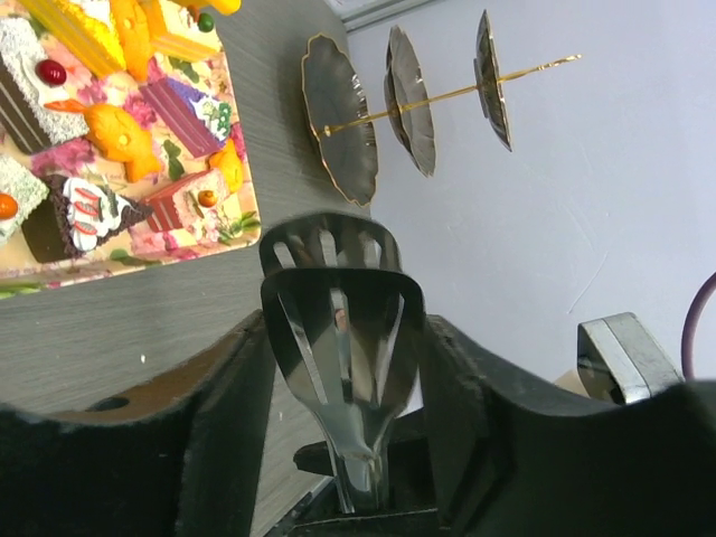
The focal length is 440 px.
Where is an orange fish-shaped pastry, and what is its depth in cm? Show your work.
Position in the image: (118, 134)
Opposite edges: (96, 144), (125, 112)
Size in pixels = √((125 − 96)² + (144 − 112)²) = 43 px
Real size ≈ 3.0 cm
Distance = focal length × real size / size in pixels = 440 × 3.0 / 43 = 30.7 cm
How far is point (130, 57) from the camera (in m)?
0.320
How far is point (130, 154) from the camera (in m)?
0.307
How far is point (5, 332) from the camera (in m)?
0.237
